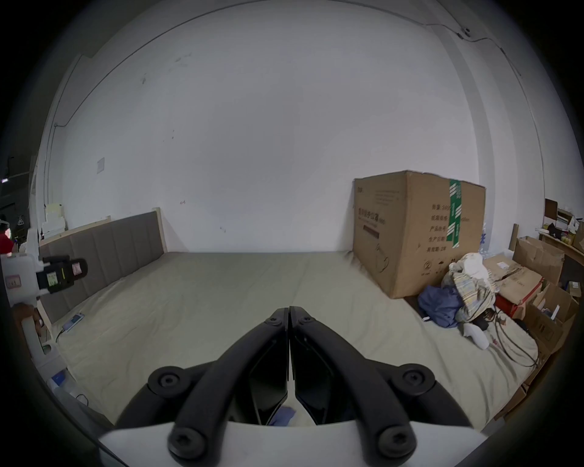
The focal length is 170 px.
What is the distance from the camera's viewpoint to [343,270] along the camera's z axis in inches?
34.47

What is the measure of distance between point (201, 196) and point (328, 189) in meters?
0.903

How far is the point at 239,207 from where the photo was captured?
45.23 inches

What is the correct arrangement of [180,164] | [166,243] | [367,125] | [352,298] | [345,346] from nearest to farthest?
[345,346], [352,298], [367,125], [180,164], [166,243]

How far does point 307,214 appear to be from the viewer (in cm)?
114.7

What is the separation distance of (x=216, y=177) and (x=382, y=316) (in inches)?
48.91

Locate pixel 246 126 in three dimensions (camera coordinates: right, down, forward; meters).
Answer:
(-0.311, -0.731, 1.009)

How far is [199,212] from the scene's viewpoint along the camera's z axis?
116.4 centimetres

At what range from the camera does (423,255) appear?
538 mm

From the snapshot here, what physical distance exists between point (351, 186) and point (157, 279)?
1326 mm

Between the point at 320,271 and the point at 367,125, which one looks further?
the point at 367,125

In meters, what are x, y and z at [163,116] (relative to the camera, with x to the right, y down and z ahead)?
(-1.090, -0.995, 0.970)

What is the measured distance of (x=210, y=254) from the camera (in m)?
1.151

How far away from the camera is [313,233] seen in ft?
3.860

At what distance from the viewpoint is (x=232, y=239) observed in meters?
1.203

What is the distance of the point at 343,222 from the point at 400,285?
2.116ft

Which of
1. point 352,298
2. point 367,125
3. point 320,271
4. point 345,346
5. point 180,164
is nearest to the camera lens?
point 345,346

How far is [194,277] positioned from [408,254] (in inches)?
39.16

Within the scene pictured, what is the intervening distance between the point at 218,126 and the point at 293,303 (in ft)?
3.999

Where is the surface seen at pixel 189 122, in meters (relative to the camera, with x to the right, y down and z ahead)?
(-0.788, -0.858, 0.994)

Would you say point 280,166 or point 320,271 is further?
point 280,166

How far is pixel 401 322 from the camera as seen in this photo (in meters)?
0.453

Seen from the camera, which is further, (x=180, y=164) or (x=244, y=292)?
(x=180, y=164)
